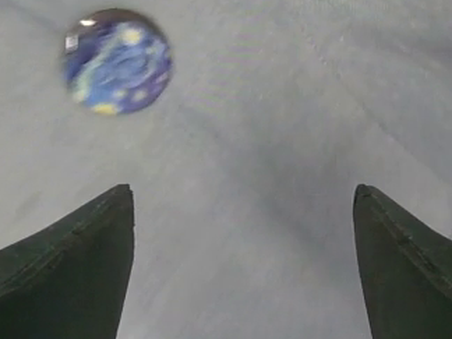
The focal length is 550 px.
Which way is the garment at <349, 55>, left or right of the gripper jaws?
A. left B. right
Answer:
B
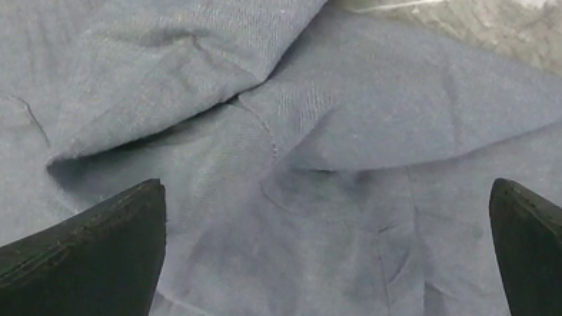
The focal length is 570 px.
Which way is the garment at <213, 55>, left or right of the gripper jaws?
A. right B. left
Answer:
B
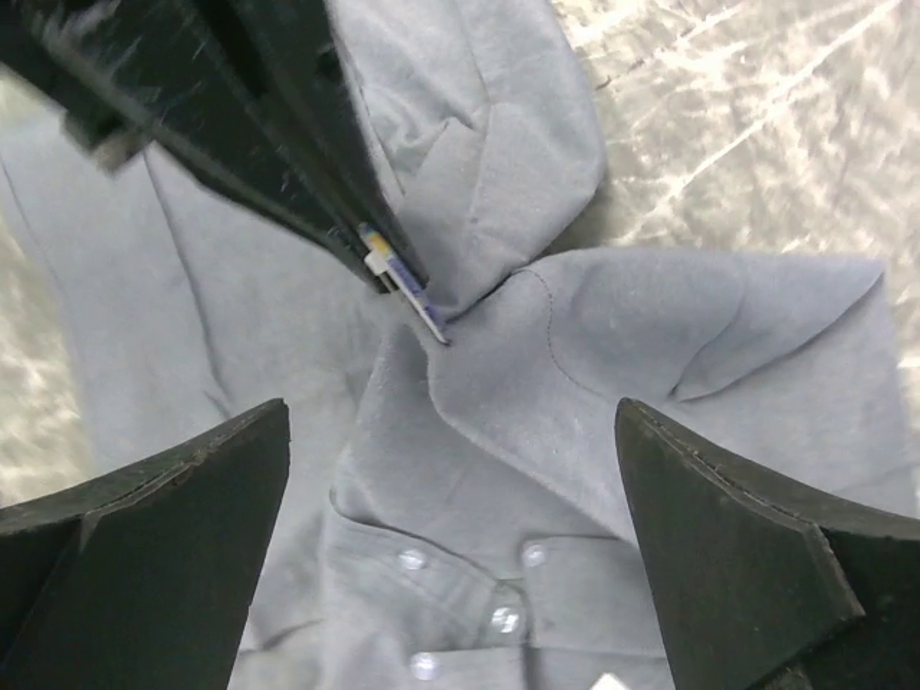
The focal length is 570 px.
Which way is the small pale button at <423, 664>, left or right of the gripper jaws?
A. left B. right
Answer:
A
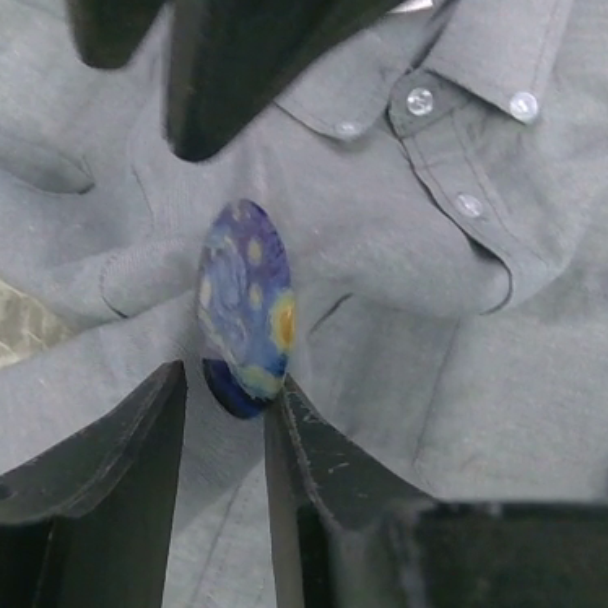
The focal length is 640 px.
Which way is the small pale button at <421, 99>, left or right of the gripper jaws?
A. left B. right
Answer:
B
